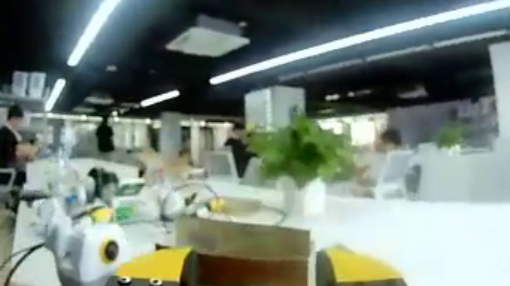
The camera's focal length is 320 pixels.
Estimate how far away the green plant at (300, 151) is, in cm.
100.7
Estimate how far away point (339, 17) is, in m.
3.94
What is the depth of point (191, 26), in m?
4.00
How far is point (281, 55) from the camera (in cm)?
499.3
